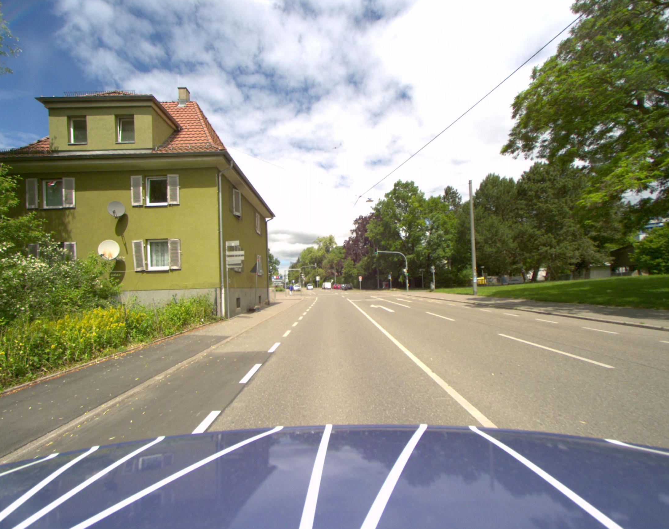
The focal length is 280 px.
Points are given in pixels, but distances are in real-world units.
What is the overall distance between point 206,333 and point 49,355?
4.63 meters

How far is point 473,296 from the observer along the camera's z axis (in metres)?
23.6

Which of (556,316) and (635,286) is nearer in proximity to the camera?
(556,316)

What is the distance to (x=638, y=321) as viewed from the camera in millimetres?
9561

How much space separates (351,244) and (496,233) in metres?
39.3

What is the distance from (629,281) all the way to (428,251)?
23.9 m

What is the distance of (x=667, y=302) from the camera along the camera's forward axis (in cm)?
1174

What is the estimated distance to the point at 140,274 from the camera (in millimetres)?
11621

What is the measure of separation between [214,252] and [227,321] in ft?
10.1

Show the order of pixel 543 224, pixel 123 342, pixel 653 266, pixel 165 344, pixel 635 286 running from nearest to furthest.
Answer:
pixel 123 342 < pixel 165 344 < pixel 635 286 < pixel 653 266 < pixel 543 224

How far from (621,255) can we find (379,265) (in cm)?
3733

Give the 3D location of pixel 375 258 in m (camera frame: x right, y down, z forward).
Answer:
(7.49, -1.02, 51.86)

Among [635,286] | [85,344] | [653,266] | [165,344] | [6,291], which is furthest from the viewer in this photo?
[653,266]

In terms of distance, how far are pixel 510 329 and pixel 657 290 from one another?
1451 centimetres

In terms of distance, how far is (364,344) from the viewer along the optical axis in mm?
7440

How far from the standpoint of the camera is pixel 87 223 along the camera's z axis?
38.6ft

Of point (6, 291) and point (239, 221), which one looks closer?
point (6, 291)

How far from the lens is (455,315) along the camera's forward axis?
42.5 feet

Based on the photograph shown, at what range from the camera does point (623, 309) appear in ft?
39.7

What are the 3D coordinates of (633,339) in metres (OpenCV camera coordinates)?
(7.98, 2.01, 7.51)

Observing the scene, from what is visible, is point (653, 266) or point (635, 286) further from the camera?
point (653, 266)

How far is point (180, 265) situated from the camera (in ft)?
38.3

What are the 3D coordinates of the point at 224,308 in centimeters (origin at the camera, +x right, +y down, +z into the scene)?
(-481, 190, 1198)
